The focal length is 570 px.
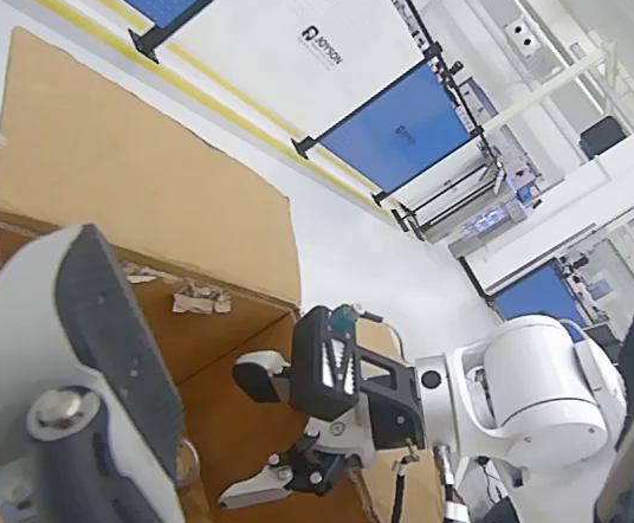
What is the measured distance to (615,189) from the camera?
214.48 inches

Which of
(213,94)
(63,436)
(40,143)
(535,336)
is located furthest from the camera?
(213,94)

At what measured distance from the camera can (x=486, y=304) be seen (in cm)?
656.6

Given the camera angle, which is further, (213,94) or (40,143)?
(213,94)

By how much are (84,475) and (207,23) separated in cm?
288.4

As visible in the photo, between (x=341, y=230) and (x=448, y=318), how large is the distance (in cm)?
171.9

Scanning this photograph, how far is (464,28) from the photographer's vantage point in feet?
21.161

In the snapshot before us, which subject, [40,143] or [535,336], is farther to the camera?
[535,336]

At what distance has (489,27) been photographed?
251.21 inches

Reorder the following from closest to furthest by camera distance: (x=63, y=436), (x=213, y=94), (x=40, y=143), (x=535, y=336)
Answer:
1. (x=63, y=436)
2. (x=40, y=143)
3. (x=535, y=336)
4. (x=213, y=94)

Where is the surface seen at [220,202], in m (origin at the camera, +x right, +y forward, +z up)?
(-0.080, 0.485, 0.050)

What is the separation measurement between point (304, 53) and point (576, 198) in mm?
3859

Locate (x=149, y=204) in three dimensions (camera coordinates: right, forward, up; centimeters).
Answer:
(-11.5, 40.3, 4.0)

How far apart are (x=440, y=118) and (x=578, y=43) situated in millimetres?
3748

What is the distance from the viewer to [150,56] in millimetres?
2632

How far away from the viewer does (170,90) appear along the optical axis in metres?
2.701

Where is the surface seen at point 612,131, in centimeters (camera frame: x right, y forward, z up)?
(323.4, 583.9, 142.6)

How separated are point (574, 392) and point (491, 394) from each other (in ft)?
0.190

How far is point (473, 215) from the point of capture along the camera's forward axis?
605.9 cm

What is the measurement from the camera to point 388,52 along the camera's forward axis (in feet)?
10.973

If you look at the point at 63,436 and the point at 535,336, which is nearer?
the point at 63,436

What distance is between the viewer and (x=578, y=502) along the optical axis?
0.382 meters

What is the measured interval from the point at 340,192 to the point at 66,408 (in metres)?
4.207
